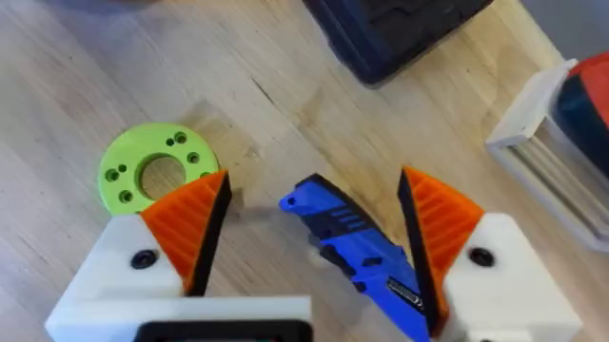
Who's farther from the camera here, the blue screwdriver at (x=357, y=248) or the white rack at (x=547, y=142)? white rack
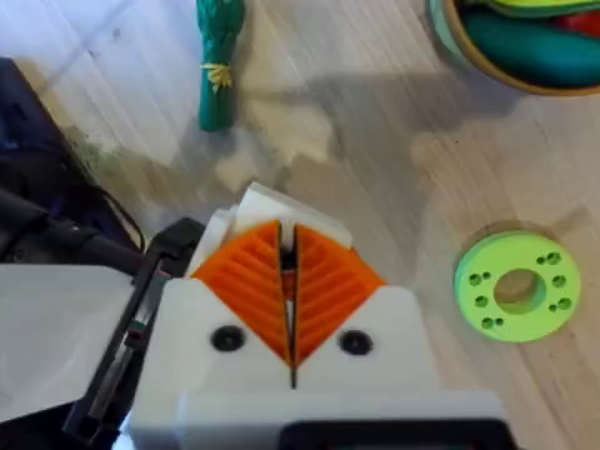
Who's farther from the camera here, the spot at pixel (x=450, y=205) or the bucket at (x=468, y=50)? spot at pixel (x=450, y=205)
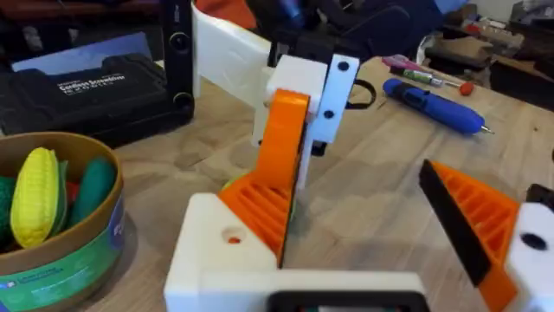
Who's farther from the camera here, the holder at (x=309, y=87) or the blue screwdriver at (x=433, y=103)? blue screwdriver
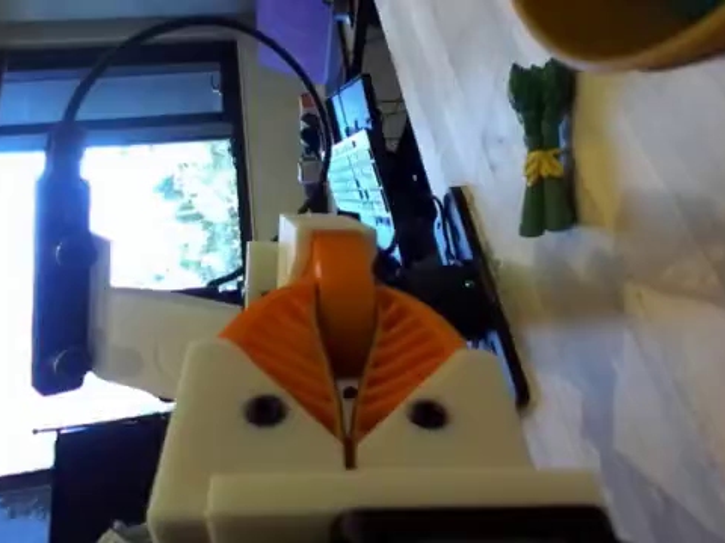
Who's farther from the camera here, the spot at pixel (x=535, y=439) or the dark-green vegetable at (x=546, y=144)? spot at pixel (x=535, y=439)
